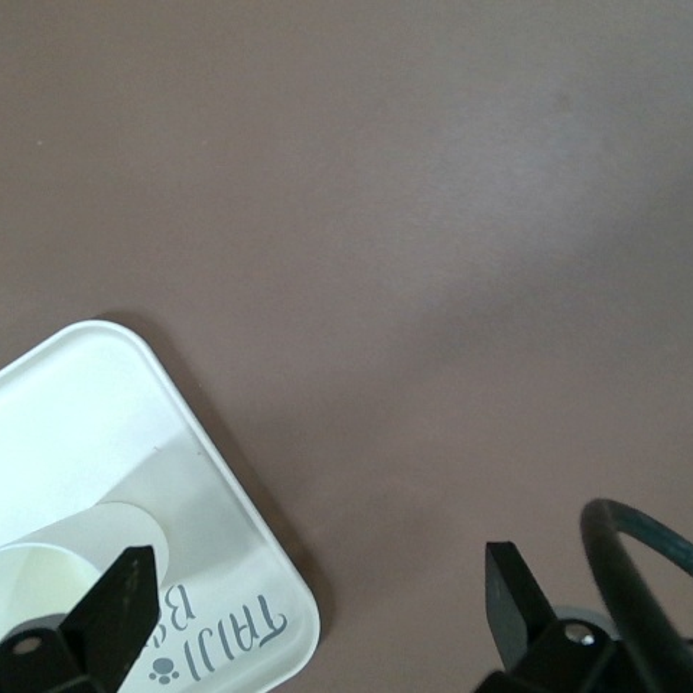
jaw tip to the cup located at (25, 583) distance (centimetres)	23.1
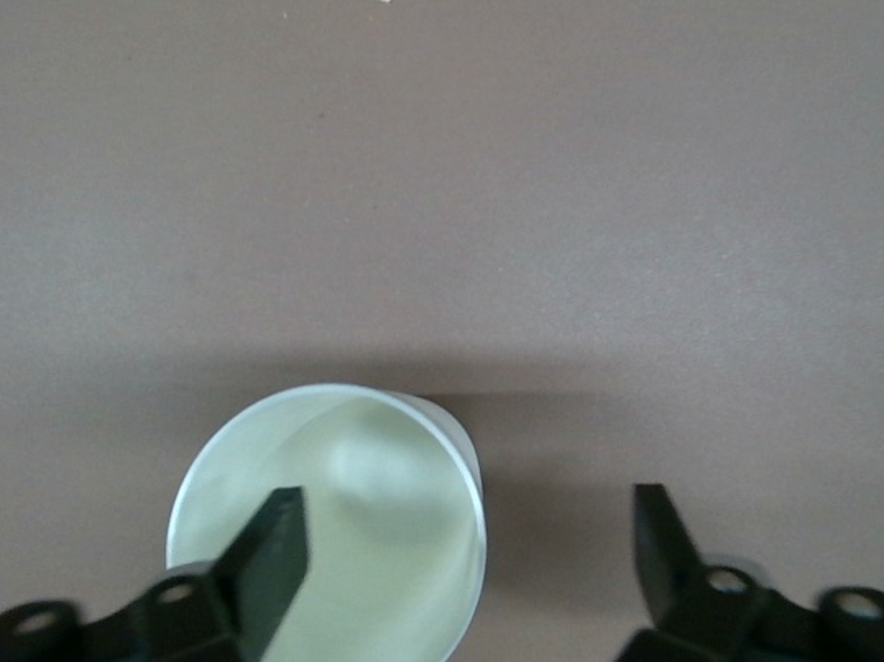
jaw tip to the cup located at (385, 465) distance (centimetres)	6.7
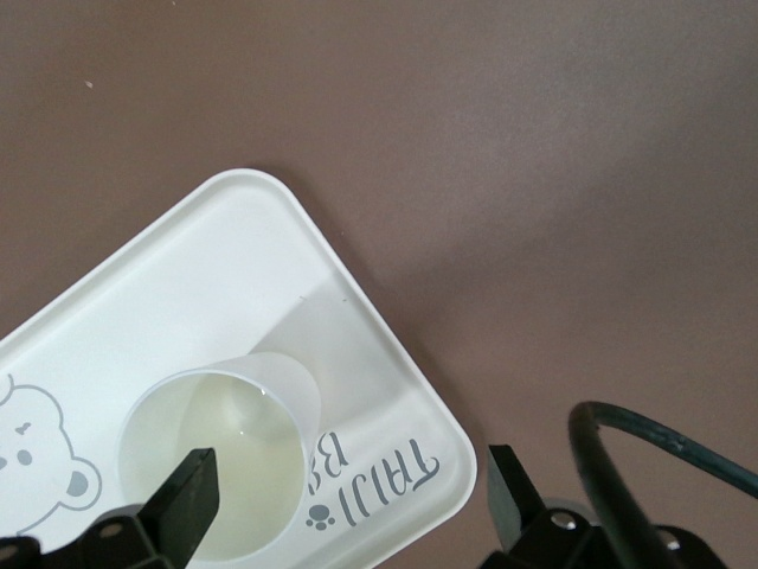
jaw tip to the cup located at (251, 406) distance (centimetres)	11.1
